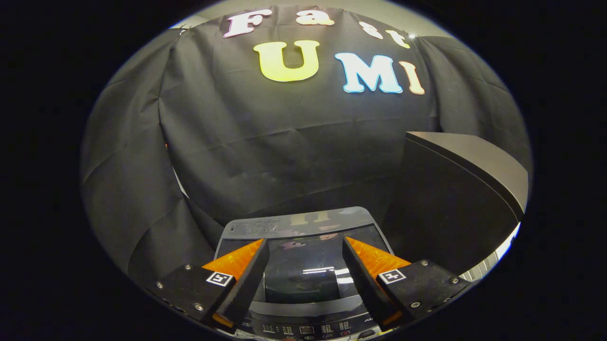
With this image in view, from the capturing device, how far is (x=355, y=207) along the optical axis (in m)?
0.37

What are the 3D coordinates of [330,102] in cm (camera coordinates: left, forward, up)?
(-11.3, 64.5, 40.4)

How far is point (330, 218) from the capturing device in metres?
0.34

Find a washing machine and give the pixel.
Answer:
(303, 327)

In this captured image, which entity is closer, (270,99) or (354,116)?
(270,99)

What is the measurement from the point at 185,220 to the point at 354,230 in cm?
66.6

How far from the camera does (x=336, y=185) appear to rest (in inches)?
31.71

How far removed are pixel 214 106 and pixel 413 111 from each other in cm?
105.6

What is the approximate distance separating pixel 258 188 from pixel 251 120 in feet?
1.18

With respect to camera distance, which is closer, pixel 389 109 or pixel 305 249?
pixel 305 249

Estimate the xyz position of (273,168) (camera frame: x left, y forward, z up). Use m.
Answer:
(0.151, 0.704, 0.043)

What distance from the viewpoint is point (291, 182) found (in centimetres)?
75.1

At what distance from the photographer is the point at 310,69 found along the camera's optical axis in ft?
1.85

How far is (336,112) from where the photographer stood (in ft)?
2.19

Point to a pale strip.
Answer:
[296,226]

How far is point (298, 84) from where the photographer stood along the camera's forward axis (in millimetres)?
587

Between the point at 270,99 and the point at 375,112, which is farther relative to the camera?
the point at 375,112

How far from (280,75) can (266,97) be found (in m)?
0.15

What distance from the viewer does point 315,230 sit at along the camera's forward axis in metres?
0.31
